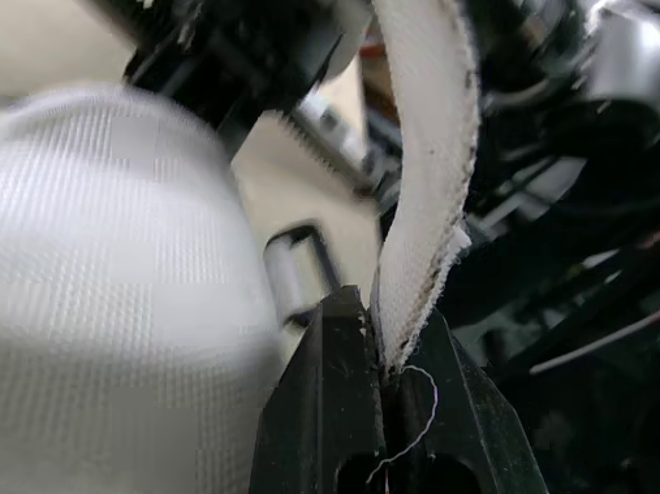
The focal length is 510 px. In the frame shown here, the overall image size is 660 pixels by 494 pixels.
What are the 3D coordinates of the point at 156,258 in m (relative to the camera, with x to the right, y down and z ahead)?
(-0.029, 0.002, 0.085)

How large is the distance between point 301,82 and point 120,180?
59 millimetres

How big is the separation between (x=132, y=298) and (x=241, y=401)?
23 mm

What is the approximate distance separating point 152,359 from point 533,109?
0.255m

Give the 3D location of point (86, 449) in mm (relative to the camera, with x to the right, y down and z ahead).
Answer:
(-33, 27, 67)

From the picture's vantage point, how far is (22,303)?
68 millimetres

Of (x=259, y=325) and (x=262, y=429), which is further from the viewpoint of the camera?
(x=259, y=325)

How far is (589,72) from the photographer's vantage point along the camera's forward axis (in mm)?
263

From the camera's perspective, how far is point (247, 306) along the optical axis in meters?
0.092

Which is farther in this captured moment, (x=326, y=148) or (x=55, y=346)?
(x=326, y=148)

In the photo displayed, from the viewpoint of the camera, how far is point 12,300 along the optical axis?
68 mm

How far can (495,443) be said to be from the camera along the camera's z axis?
0.060 m

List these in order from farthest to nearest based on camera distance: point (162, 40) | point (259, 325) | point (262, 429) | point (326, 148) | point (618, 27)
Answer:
point (618, 27), point (326, 148), point (162, 40), point (259, 325), point (262, 429)

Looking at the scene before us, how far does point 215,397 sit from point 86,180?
4.7 cm

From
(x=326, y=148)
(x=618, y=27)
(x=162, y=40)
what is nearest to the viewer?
(x=162, y=40)

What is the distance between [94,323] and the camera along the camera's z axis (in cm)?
7.1

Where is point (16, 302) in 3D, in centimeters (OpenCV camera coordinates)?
(-4.3, 0.7, 6.8)

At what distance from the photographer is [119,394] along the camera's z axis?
0.069 m

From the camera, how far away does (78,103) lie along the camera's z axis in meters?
0.106

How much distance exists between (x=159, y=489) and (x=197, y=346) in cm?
2.0

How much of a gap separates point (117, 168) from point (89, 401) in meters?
0.049

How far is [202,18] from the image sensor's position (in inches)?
4.99
